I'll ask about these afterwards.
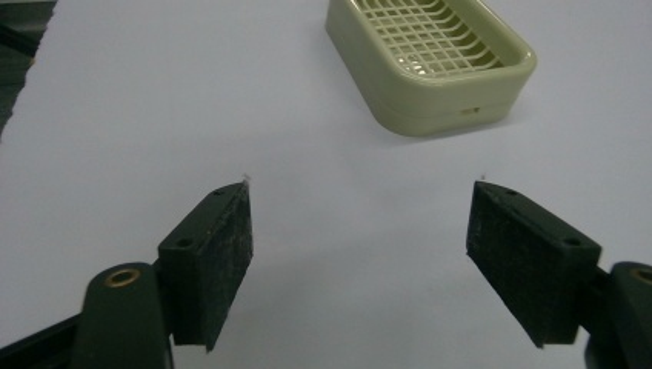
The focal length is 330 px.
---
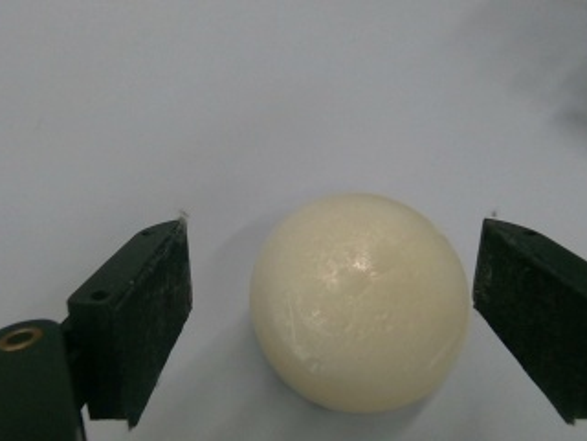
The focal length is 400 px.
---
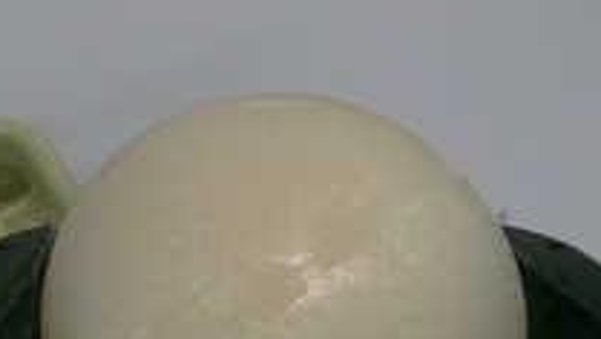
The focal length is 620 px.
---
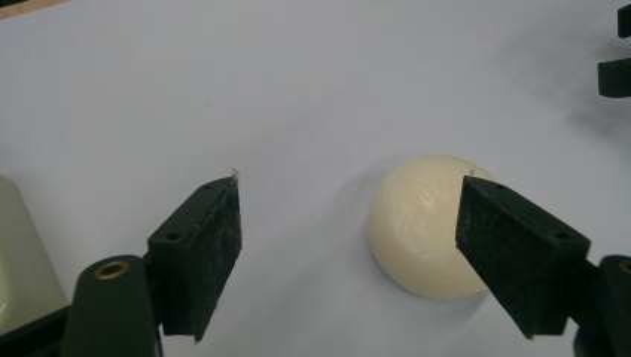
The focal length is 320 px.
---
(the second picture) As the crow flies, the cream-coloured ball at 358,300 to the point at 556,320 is 4.9 cm.
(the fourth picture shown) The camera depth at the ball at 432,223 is 13.5 cm.
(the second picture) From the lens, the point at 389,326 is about 10.8 cm away.
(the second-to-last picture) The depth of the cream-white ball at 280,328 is 6.8 cm.
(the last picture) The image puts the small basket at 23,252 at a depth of 14.2 cm.
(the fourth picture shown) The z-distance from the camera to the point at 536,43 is 27.5 cm.
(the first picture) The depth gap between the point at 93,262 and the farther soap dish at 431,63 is 6.2 cm.
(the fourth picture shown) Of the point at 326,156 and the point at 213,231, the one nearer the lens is the point at 213,231.
